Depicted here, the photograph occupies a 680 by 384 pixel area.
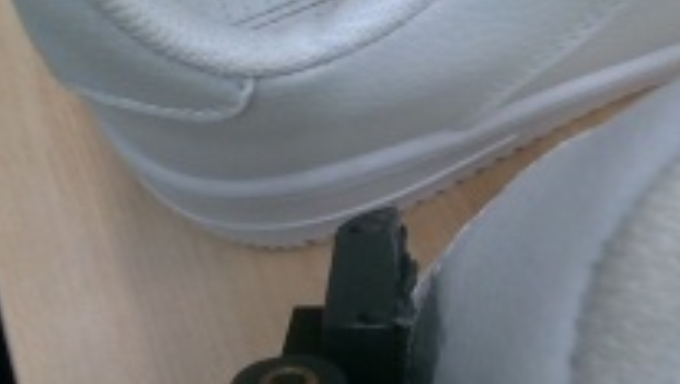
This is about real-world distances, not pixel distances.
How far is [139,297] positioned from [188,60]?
9.1cm

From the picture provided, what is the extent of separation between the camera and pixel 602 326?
61 mm

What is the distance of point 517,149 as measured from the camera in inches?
6.50

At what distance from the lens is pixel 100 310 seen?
0.179m

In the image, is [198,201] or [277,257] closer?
[198,201]

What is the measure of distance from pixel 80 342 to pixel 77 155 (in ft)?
0.162

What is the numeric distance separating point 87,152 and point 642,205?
6.32 inches

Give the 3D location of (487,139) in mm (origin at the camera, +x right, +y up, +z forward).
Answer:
(30, 11, 144)

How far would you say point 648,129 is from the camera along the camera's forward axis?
0.226 feet

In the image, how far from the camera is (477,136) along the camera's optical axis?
0.460 ft

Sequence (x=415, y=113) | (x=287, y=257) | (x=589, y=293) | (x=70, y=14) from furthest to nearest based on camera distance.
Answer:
1. (x=287, y=257)
2. (x=415, y=113)
3. (x=70, y=14)
4. (x=589, y=293)

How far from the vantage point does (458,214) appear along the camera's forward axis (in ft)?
0.552

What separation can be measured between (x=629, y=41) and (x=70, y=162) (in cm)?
14.1

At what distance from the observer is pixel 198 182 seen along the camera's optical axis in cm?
14.0

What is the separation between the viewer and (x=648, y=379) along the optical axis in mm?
59

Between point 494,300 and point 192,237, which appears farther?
point 192,237

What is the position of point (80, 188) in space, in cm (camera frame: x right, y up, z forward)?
(-6.6, 0.1, 19.0)

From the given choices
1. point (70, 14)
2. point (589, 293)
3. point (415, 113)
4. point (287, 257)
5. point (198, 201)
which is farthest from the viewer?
point (287, 257)

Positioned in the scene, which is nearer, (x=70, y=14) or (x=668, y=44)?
(x=70, y=14)

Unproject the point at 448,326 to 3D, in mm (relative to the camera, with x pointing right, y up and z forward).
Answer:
(14, -17, 88)

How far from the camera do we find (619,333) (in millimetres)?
61

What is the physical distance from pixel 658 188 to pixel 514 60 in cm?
5.4
